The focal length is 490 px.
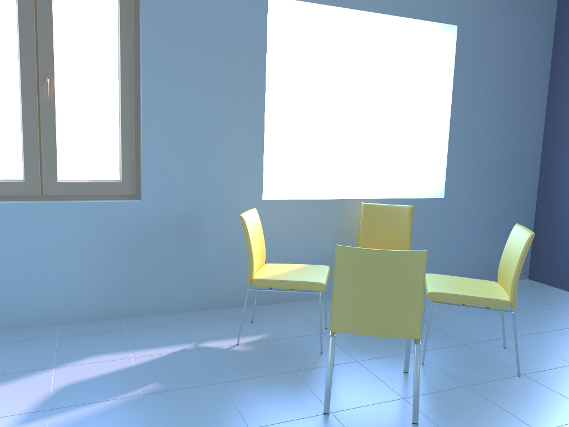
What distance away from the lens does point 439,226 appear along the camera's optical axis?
12.5 ft

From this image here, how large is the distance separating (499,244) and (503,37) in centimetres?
163

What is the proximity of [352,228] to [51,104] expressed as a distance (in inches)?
81.0

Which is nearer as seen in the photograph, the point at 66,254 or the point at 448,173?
the point at 66,254

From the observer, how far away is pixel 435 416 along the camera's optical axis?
2.01 m

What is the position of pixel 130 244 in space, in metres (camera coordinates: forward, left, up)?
(2.93, 0.91, -0.19)

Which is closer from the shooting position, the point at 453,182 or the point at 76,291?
the point at 76,291

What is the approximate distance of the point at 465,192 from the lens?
152 inches

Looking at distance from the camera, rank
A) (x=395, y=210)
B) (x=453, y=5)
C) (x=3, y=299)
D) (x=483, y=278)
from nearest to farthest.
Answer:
(x=3, y=299) → (x=395, y=210) → (x=453, y=5) → (x=483, y=278)

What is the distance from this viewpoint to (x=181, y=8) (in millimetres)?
2852

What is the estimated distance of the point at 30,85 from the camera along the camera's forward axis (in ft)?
8.74

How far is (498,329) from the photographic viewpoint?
301 cm

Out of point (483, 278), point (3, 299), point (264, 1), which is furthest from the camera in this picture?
point (483, 278)

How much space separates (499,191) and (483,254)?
53 cm

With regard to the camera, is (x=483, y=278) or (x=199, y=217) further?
(x=483, y=278)

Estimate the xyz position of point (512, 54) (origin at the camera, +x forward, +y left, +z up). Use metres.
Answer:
(3.83, -1.77, 1.23)

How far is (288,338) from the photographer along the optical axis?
2.76 meters

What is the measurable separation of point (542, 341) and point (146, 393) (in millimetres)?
2202

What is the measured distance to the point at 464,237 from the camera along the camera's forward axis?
3906 mm

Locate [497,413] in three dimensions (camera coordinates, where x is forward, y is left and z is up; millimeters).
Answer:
(2041, -880, -830)

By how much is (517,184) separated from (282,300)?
7.21 feet

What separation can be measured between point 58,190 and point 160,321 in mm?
957

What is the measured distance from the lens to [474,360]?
2.56 m
